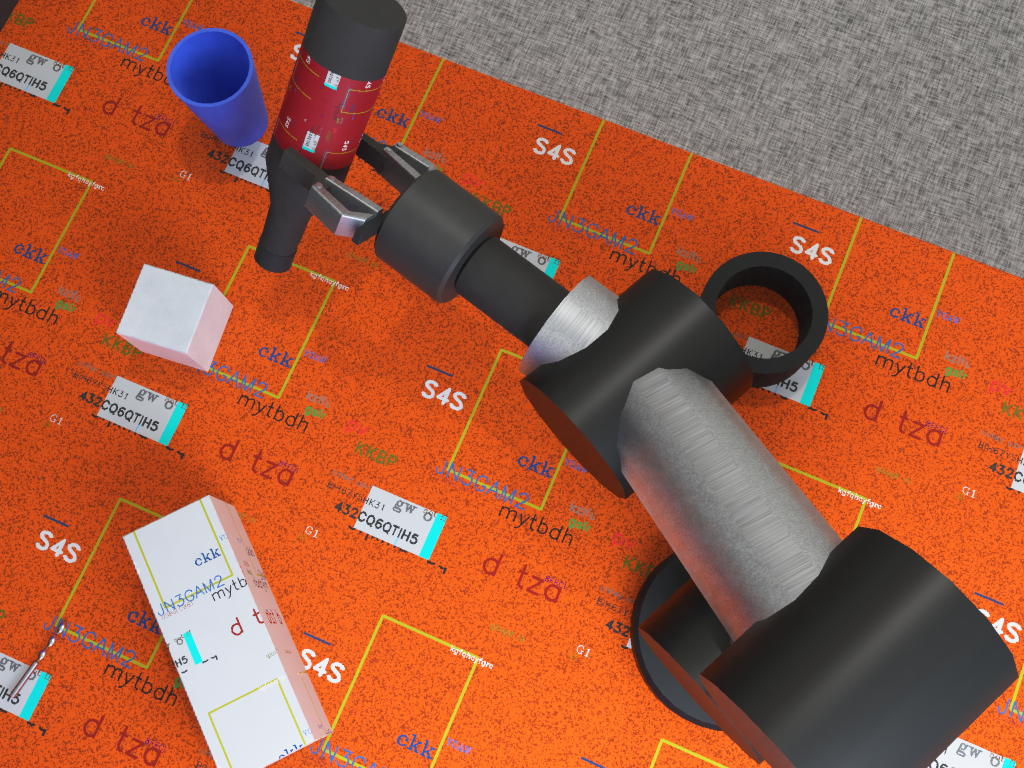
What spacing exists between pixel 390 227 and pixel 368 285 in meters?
0.182

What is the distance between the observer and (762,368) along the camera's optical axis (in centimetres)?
85.6

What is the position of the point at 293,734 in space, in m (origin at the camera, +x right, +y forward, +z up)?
(-0.154, 0.777, -0.248)

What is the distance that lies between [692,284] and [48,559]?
22.48 inches

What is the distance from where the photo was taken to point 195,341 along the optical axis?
86.9cm

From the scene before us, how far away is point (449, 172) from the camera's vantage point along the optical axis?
0.952 meters

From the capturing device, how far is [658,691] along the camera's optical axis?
2.678 feet

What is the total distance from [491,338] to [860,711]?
0.476 m

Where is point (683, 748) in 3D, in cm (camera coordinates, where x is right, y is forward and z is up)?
(13.1, 83.9, -27.8)

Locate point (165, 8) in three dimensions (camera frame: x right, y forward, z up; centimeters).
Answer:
(-31.3, 99.6, 34.0)

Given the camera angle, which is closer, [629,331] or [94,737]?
[629,331]

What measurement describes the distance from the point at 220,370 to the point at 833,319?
511 millimetres

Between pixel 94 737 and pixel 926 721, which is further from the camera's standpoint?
pixel 94 737

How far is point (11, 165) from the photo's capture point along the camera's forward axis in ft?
3.162

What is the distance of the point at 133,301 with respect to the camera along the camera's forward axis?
869mm

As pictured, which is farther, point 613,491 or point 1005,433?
point 1005,433

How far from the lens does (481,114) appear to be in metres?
0.964

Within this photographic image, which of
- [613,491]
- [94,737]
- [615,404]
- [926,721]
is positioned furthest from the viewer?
[94,737]

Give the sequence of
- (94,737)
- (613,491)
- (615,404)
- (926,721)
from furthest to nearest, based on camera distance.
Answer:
(94,737) > (613,491) > (615,404) > (926,721)

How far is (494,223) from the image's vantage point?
0.761 m

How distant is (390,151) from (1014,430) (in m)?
0.543

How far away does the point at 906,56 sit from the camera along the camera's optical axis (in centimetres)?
169.9

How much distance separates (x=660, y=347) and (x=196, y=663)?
0.401m
